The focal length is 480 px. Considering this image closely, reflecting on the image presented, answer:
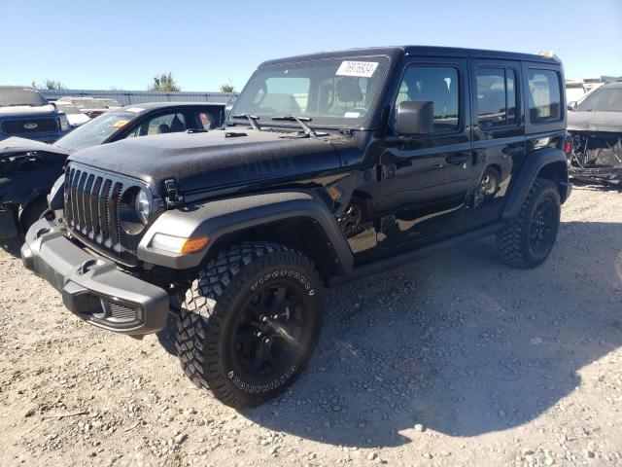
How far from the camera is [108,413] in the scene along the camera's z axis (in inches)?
108

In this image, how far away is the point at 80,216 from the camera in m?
3.06

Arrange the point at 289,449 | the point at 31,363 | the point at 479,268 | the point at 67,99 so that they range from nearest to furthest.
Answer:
the point at 289,449, the point at 31,363, the point at 479,268, the point at 67,99

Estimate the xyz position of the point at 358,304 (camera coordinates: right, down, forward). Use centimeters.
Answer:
(40, 60, 410)

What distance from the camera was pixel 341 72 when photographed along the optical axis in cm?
350

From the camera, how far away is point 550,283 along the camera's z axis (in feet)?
15.1

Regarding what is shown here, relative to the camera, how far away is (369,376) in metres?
3.11

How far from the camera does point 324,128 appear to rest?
133 inches

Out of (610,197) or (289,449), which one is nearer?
(289,449)

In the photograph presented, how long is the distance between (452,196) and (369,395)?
5.83 feet

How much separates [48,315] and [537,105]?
485 centimetres

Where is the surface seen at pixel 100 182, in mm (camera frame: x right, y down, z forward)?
(-1251, -303, 2859)

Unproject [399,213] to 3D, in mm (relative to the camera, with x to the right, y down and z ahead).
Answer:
(643, -144, 3475)

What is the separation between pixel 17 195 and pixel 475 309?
4366 mm

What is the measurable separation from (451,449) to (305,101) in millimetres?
2535

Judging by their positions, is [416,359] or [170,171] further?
[416,359]

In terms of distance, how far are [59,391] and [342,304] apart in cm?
218

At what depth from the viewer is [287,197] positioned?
2678 mm

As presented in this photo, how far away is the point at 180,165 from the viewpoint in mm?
2547

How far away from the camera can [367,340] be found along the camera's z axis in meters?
3.55

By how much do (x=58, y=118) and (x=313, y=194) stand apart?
878 cm

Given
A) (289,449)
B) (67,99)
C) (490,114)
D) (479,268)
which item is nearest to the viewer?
(289,449)

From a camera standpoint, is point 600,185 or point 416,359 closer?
point 416,359
